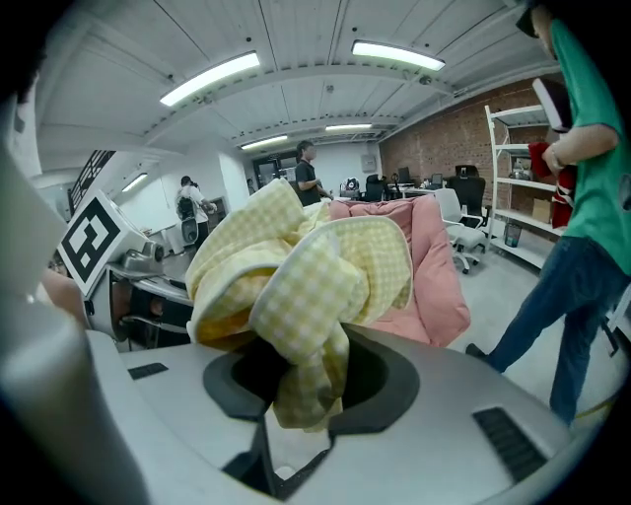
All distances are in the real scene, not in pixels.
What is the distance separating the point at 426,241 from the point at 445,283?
26.7 cm

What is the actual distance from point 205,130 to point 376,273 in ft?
13.833

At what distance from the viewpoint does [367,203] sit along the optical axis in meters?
0.880

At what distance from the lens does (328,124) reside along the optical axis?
3.213 metres

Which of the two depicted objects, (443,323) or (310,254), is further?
(443,323)

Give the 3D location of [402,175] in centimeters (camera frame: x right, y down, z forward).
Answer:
(235.6, -203.7, 344.6)

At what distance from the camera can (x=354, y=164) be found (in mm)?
4531

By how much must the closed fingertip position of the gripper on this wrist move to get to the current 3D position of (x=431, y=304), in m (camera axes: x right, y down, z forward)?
(0.425, 0.142, 0.336)

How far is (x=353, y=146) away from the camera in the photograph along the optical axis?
435.3 cm

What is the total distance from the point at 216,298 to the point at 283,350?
4.9 centimetres

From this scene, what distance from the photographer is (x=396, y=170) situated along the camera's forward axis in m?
4.111

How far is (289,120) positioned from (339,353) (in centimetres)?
444.5

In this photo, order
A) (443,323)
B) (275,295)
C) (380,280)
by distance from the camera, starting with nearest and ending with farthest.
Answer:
(275,295)
(380,280)
(443,323)

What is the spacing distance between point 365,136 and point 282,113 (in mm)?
3008

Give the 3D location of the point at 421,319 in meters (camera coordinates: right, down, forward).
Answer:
(0.409, 0.266, 0.475)

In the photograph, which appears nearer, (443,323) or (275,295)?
(275,295)

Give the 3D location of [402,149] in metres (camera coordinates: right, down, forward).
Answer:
(2.590, -3.002, 3.561)

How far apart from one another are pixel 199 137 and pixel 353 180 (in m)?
4.070

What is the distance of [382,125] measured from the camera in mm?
3442

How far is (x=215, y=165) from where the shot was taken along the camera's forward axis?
2747 millimetres

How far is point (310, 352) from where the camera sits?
0.075 meters

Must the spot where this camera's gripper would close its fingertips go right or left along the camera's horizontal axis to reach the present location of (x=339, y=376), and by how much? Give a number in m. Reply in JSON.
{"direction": "right", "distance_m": 0.023}

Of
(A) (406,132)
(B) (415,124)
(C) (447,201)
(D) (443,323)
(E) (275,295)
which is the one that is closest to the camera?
(E) (275,295)

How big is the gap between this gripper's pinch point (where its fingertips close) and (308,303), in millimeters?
36

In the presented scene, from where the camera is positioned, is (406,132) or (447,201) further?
(406,132)

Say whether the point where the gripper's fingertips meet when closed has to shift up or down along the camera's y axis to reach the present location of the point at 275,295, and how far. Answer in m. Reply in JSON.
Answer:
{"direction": "up", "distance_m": 0.029}

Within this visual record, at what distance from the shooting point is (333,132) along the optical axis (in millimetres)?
3828
